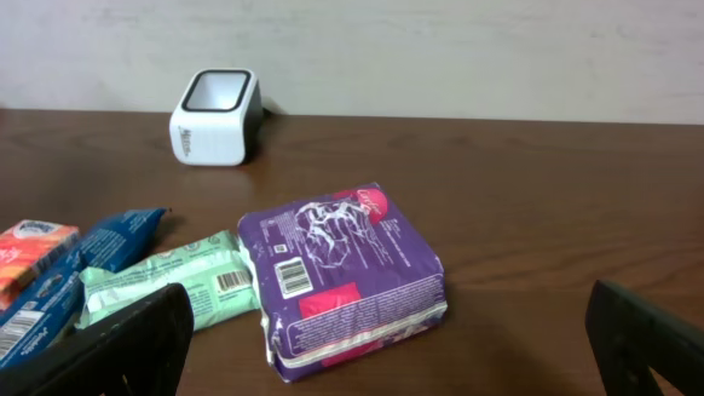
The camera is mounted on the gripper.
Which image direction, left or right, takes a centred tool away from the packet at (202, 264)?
right
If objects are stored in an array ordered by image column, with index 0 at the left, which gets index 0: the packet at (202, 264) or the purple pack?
the packet
